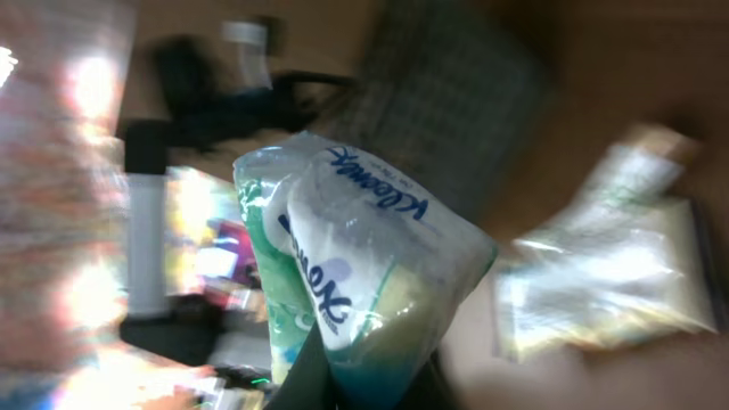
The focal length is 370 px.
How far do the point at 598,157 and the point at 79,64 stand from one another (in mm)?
2670

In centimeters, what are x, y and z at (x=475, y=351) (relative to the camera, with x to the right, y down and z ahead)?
(17.7, 22.9, 57.1)

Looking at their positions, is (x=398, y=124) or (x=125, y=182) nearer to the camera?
(x=125, y=182)

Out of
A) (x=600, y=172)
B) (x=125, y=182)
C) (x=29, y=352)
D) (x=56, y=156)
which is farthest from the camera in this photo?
(x=29, y=352)

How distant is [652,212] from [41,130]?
2.999 m

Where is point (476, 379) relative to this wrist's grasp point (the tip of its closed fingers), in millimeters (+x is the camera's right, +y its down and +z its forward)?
(173, 228, 453)

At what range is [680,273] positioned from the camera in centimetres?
31.9

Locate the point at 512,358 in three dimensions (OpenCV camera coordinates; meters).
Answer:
(0.206, 0.211, 0.501)

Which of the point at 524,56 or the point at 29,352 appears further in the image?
the point at 29,352

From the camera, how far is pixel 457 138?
23.86 inches

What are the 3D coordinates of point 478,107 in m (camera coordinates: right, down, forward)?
(0.189, -0.154, 0.592)

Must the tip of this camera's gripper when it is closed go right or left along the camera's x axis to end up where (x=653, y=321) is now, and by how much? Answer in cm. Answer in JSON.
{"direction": "right", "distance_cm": 26.6}

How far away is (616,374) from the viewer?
371 mm

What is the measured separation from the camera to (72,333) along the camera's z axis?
2.888m

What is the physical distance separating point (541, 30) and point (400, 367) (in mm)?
796

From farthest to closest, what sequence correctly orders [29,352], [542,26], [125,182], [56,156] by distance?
[29,352] → [56,156] → [542,26] → [125,182]

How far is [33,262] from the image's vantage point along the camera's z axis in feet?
8.602

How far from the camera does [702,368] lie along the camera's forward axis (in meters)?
0.313

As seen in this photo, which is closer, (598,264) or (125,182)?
(598,264)

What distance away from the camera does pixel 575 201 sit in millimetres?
490

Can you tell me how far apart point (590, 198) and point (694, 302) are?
0.515 feet

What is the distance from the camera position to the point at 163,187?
17.57 inches

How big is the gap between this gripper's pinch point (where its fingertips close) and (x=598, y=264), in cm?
39.3

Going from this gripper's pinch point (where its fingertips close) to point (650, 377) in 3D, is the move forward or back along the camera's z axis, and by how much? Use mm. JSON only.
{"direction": "forward", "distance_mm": 249}

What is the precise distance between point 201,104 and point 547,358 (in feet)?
1.716

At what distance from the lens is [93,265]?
107.76 inches

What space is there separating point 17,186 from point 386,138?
9.531 ft
